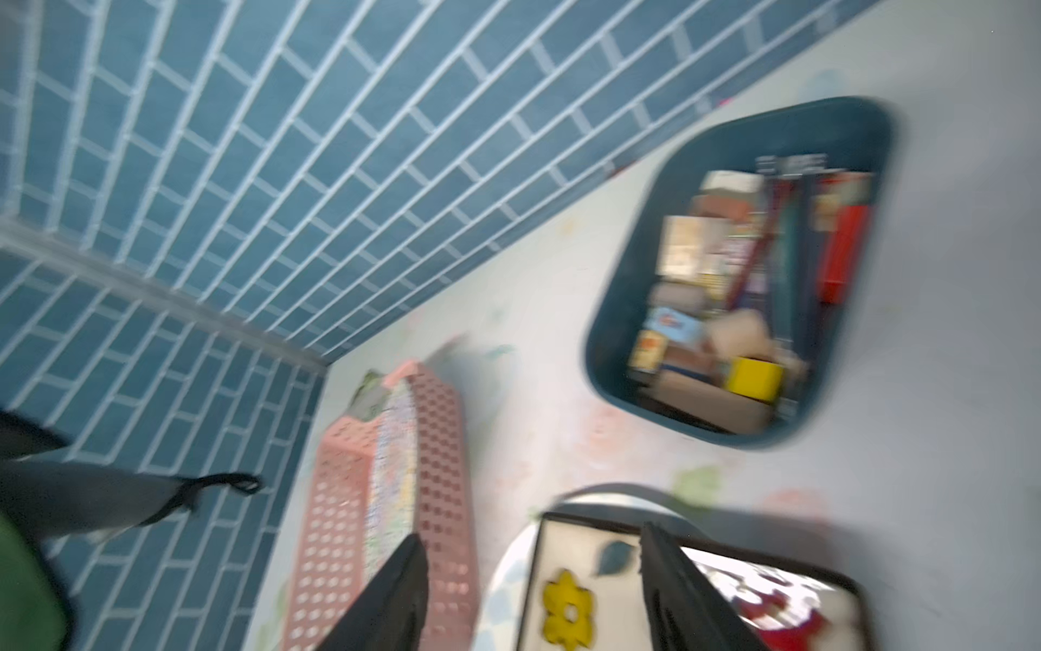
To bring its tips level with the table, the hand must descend two hundred thirteen millimetres.
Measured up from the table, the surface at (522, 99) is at one hundred thirty-four millimetres.
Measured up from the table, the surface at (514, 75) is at one hundred fifty-nine millimetres.
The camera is two hundred ninety-eight millimetres above the table.
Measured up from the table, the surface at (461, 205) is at seventy-five millimetres.
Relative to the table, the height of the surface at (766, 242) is thirty-eight millimetres.
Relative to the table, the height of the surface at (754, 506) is zero millimetres.
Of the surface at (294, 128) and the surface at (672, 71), the surface at (672, 71) is lower.
